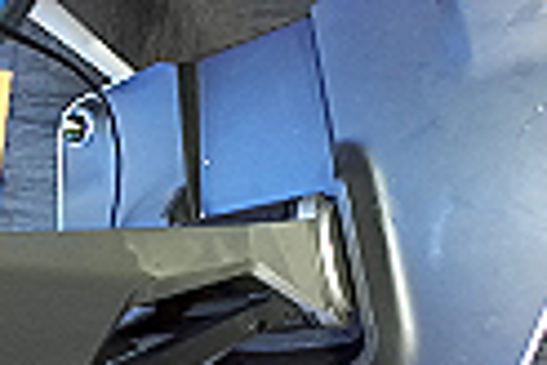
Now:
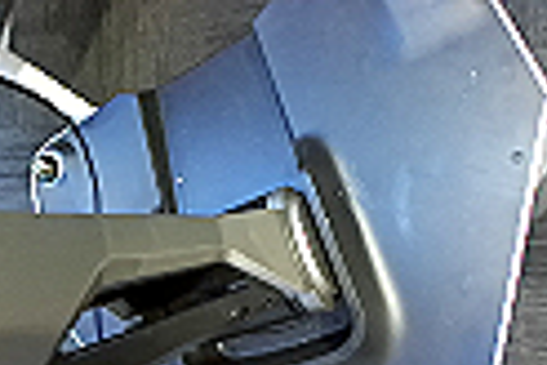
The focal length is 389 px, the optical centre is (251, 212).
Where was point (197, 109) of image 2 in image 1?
[237, 90]
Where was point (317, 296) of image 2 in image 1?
[335, 314]
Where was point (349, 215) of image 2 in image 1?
[379, 233]
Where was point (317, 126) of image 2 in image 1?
[361, 133]
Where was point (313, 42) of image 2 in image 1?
[372, 41]
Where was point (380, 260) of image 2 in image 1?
[403, 283]
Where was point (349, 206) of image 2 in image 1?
[380, 223]
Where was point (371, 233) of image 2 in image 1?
[398, 255]
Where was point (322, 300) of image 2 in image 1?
[339, 318]
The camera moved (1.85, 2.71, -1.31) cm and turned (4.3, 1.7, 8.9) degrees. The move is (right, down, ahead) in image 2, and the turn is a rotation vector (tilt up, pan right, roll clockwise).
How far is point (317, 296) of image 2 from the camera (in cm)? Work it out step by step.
Same point in image 1: (335, 314)
Lens distortion: small
Without the rotation = (335, 314) rotated by (-4.3, -1.7, -8.9) degrees = (342, 331)
Shift in y = 331 − 296 = 35 px
Pixels from centre = 331 − 212 = 119 px
Depth = (focal length × move down − pixels from centre × move ahead) ÷ shift = (389 × 2.71 − 119 × (-1.31)) ÷ 35 = (1054.19 − (-155.89)) ÷ 35 = 1210.08 ÷ 35 = 34.6 cm
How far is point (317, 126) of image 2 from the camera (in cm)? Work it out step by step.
Same point in image 1: (361, 133)
Lens distortion: small
Without the rotation = (361, 133) rotated by (-4.3, -1.7, -8.9) degrees = (336, 149)
Shift in y = 149 − 126 = 23 px
Pixels from centre = 149 − 212 = -63 px
Depth = (focal length × move down − pixels from centre × move ahead) ÷ shift = (389 × 2.71 − (-63) × (-1.31)) ÷ 23 = (1054.19 − 82.53) ÷ 23 = 971.66 ÷ 23 = 42.2 cm
